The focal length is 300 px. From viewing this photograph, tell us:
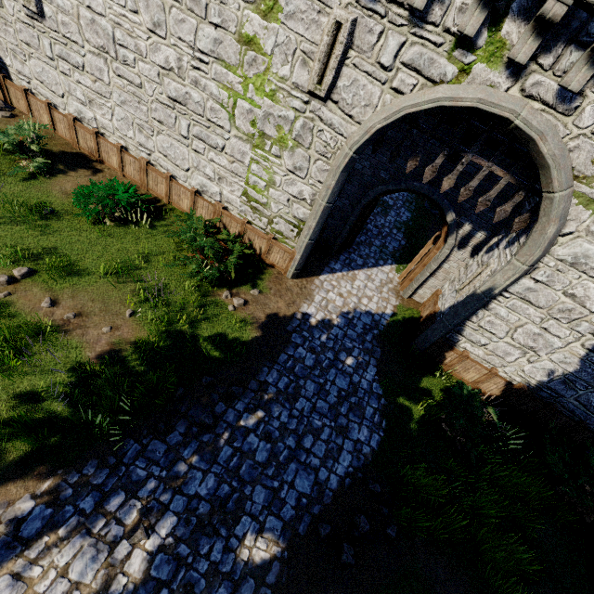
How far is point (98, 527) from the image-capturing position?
502cm

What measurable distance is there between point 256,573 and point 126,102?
1235 centimetres

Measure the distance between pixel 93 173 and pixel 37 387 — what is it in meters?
7.79

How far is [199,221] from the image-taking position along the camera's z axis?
8.84m

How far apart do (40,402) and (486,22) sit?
10.7 m

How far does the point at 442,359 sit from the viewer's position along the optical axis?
32.1 ft

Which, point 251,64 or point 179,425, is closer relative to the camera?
point 179,425

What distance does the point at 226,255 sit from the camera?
9.04 meters

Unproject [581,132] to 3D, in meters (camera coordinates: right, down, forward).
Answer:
(5.21, -3.02, 5.44)

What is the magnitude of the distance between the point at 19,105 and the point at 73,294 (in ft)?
29.2

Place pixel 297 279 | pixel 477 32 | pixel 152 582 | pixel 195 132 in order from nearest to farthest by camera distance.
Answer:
pixel 152 582
pixel 477 32
pixel 195 132
pixel 297 279

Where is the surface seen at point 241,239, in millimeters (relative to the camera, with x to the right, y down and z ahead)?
(-1899, -1962, 10211)

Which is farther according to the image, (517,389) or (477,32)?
(517,389)

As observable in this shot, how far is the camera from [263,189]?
8898 millimetres

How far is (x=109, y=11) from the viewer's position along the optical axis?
301 inches

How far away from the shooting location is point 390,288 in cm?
1192

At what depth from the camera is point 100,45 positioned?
8.31 m

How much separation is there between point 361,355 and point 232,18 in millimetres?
9149

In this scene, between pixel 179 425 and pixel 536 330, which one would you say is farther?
pixel 536 330

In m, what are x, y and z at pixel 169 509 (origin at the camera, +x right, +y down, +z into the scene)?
(-2.35, 3.91, 5.47)

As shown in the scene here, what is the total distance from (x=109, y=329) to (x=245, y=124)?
6.30m

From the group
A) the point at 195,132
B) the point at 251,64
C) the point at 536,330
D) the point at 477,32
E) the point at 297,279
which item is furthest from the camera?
the point at 297,279

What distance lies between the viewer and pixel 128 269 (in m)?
8.38
